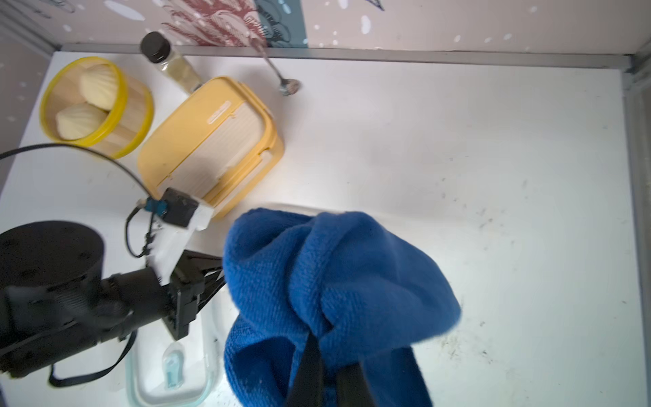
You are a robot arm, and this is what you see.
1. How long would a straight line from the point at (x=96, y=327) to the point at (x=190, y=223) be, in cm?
approx. 10.6 centimeters
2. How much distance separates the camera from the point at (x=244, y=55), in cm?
approx. 45.3 centimeters
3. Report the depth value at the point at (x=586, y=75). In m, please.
approx. 0.363 meters
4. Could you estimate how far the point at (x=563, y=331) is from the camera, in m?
approx. 0.306 meters
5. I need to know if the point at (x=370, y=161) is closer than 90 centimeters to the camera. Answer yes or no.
yes
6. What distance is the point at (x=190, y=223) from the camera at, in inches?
approx. 9.6 inches
